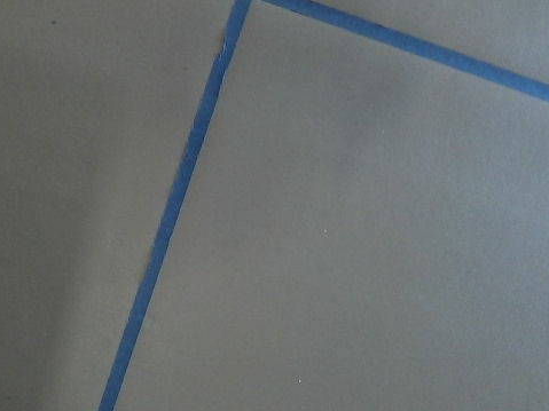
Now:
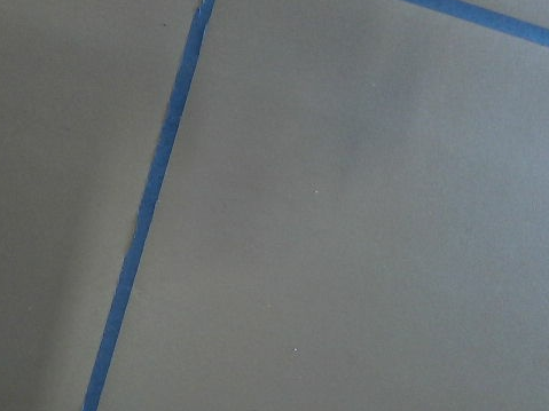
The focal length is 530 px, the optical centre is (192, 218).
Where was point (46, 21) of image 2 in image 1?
[73, 60]
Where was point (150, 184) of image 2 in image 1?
[166, 219]
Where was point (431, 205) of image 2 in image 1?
[434, 248]
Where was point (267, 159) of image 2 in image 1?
[279, 199]
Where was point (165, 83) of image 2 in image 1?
[184, 122]
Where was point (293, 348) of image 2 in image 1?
[298, 381]
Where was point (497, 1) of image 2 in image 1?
[502, 58]
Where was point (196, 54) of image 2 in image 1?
[215, 96]
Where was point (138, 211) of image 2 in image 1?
[153, 243]
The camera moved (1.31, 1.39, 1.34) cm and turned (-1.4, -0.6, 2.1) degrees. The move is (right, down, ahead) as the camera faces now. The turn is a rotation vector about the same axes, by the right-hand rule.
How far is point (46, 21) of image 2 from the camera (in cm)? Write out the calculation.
Match in image 1: (73, 60)
Lens distortion: small
With the camera's turn undone = (73, 60) rotated by (1.4, 0.6, -2.1) degrees = (72, 51)
Disparity in y = 51 - 21 = 30 px
Pixels from centre = 51 - 218 = -167 px
Depth = (focal length × move down - pixels from centre × move ahead) / disparity = (530 × 1.39 - (-167) × 1.34) / 30 = (736.7 - (-223.78)) / 30 = 960.48 / 30 = 32.0 cm
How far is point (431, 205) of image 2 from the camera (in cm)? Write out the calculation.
Match in image 1: (434, 248)
Lens distortion: small
With the camera's turn undone = (434, 248) rotated by (1.4, 0.6, -2.1) degrees = (441, 226)
Disparity in y = 226 - 205 = 21 px
Pixels from centre = 226 - 218 = 8 px
Depth = (focal length × move down - pixels from centre × move ahead) / disparity = (530 × 1.39 - 8 × 1.34) / 21 = (736.7 - 10.72) / 21 = 725.98 / 21 = 34.6 cm
